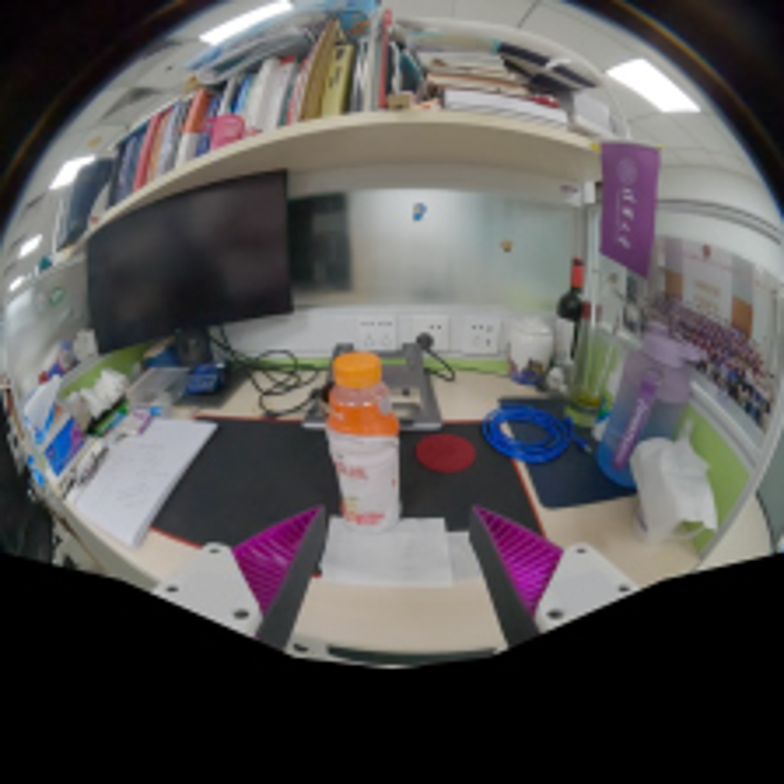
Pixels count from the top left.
Can you estimate how wide the bottle at x=362, y=432 actually is (centimetres)? Answer in JSON.
Answer:
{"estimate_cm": 5.8}
Estimate the distance that separates the dark monitor at x=215, y=253 and the bottle at x=362, y=432. (Unit: centimetres) Answer in JSON.
Answer:
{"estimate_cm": 53.2}
Depth-wise, which is further back, the dark monitor at x=215, y=253 or the bottle at x=362, y=432? Answer in JSON.
Answer:
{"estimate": "dark monitor"}
